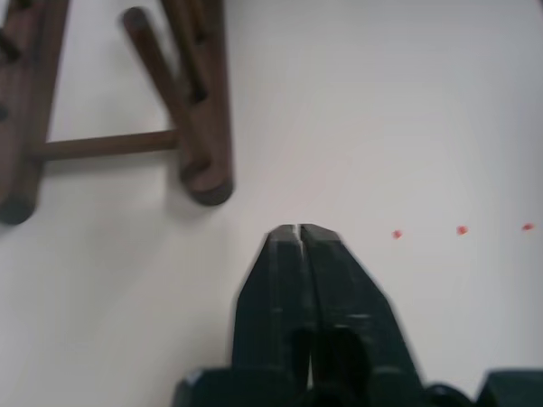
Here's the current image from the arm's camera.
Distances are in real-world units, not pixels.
Q1. How far would I have to move to get from the spot at pixel (283, 268) to the spot at pixel (459, 233) in a straight line?
A1. 0.109 meters

Q2. The spot at pixel (186, 134) and the spot at pixel (236, 324): which one is nearer to the camera?
A2. the spot at pixel (236, 324)

Q3. Could you estimate how far the spot at pixel (74, 3) is from the camera?
A3. 0.213 meters

Q4. Let me know the depth of the spot at pixel (459, 233).
A4. 0.152 meters

Q5. From where this photo was taken, how far away is the spot at pixel (404, 341)?
A5. 0.065 meters

Q6. Estimate how far from the lens the spot at pixel (283, 268) is.
A6. 0.076 meters

Q7. How far into the scene is the spot at pixel (181, 253), counting from the camera?
A7. 0.154 meters

Q8. Using depth, how far is the spot at pixel (181, 253) from the spot at pixel (74, 3)?
A8. 0.175 meters

